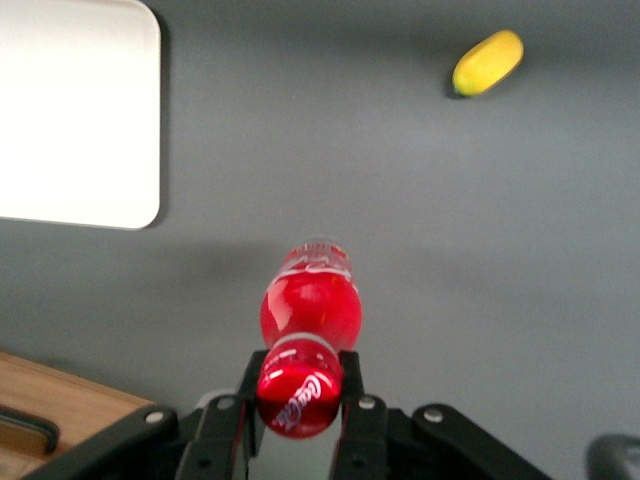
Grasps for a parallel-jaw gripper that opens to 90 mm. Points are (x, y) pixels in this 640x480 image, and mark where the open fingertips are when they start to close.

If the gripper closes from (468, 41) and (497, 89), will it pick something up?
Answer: Yes

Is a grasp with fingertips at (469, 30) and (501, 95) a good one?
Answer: Yes

